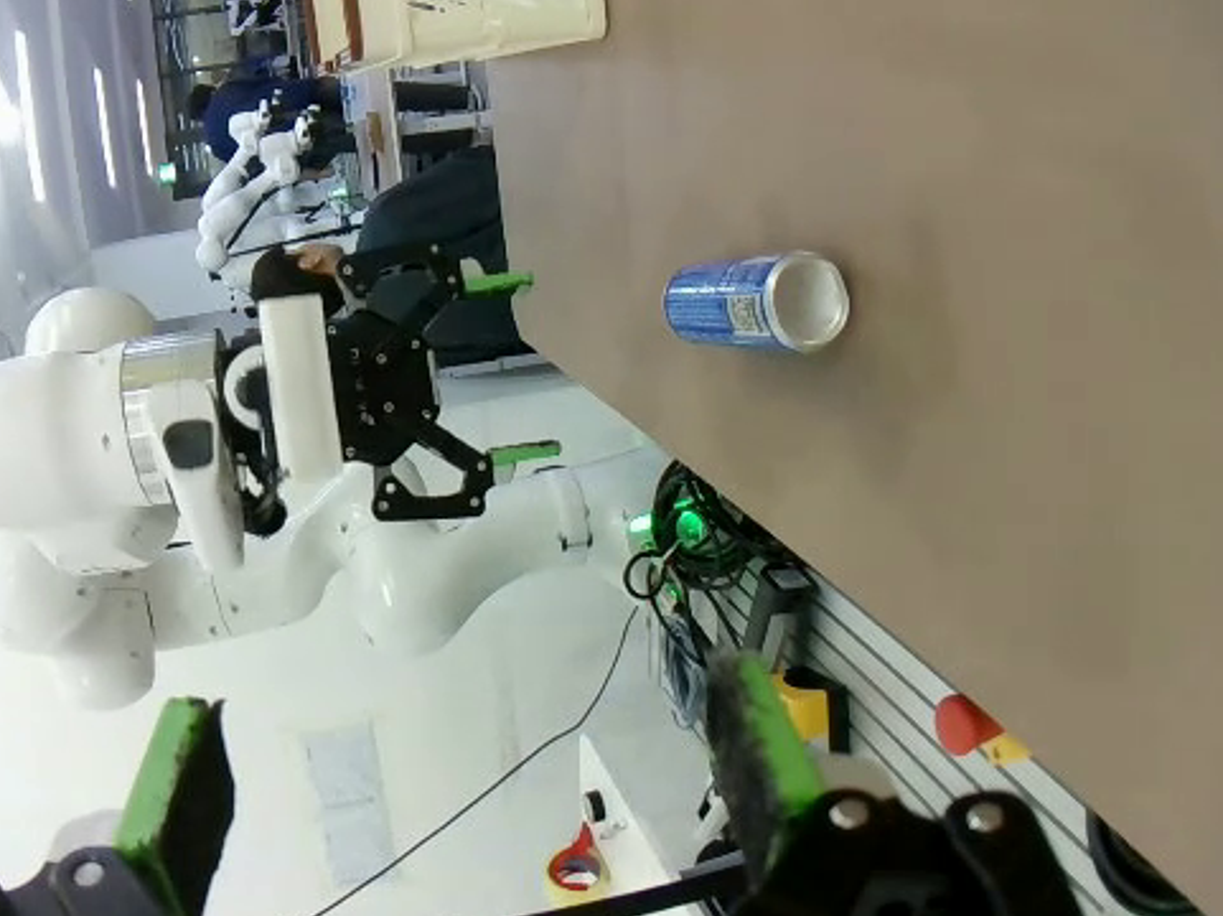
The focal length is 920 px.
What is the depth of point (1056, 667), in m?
0.34
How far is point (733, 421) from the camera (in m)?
0.61
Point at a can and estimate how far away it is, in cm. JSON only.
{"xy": [779, 301], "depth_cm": 46.4}
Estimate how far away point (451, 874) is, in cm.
234.3
